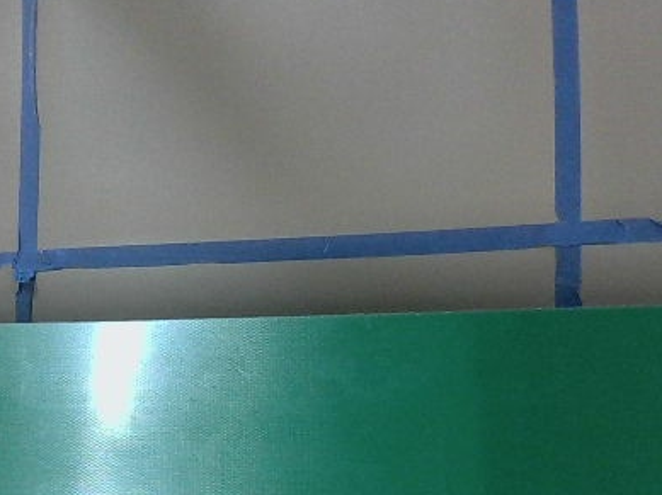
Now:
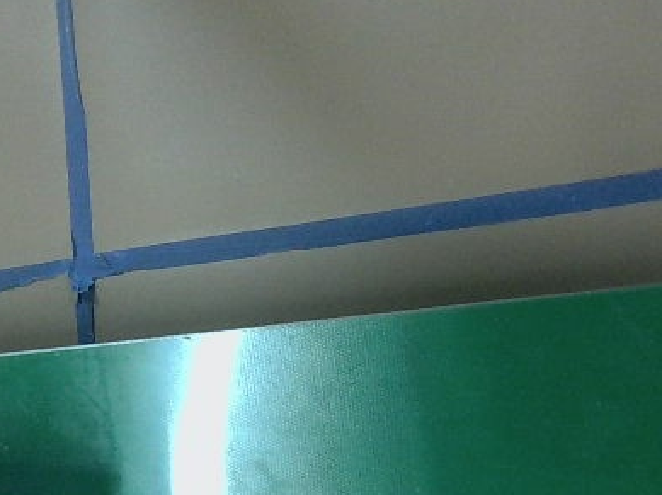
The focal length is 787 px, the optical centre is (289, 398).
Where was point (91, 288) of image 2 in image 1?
[31, 279]
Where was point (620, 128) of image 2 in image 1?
[480, 190]
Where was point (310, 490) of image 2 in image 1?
[209, 455]
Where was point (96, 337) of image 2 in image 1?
[31, 321]
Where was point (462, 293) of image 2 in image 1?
[348, 311]
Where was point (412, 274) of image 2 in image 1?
[310, 292]
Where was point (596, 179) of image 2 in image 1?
[459, 229]
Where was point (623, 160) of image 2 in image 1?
[481, 216]
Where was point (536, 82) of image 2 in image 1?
[419, 147]
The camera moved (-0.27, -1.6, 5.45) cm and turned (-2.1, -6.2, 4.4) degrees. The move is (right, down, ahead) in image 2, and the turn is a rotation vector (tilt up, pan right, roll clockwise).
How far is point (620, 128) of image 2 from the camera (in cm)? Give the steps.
In image 1: (480, 190)
Lens distortion: small
Without the rotation = (480, 190) rotated by (2.1, 6.2, -4.4) degrees = (557, 133)
Disparity in x = 557 - 620 = -63 px
Pixels from centre = 557 - 289 = 268 px
Depth = (focal length · move right - pixels from centre · move ahead) / disparity = (787 · (-0.27) - 268 · 5.45) / (-63) = (-212.49 - 1460.6) / (-63) = -1673.09 / (-63) = 26.6 cm
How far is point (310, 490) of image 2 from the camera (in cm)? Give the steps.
In image 1: (209, 455)
Lens distortion: small
Without the rotation = (209, 455) rotated by (2.1, 6.2, -4.4) degrees = (298, 429)
Disparity in y = 429 - 490 = -61 px
Pixels from centre = 429 - 398 = 31 px
Depth = (focal length · move down - pixels from centre · move ahead) / disparity = (787 · (-1.6) - 31 · 5.45) / (-61) = (-1259.2 - 168.95) / (-61) = -1428.15 / (-61) = 23.4 cm
